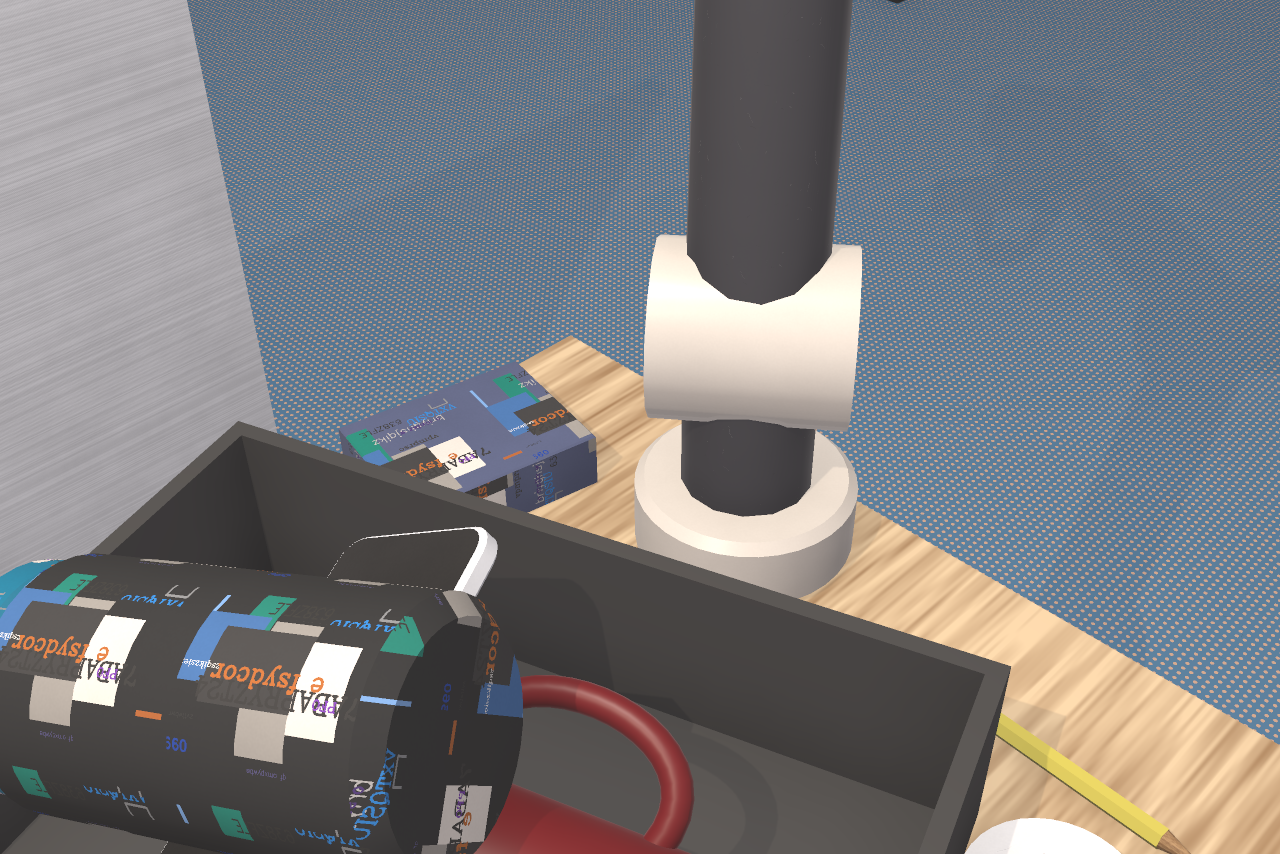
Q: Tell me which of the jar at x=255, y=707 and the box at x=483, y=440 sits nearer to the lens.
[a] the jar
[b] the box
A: [a]
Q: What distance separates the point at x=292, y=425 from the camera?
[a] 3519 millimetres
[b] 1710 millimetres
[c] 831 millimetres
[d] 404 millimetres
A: [b]
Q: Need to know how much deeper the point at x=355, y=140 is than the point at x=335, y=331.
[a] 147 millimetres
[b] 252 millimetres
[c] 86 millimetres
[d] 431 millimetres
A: [d]
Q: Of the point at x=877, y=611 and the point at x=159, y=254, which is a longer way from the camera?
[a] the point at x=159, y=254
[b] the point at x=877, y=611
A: [a]
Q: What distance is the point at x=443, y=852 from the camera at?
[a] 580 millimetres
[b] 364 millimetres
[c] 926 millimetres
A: [b]
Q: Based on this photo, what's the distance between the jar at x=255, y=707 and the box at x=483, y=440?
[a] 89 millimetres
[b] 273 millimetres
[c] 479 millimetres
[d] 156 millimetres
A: [b]
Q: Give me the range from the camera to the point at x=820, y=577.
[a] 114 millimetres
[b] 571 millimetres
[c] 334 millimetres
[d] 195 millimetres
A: [b]
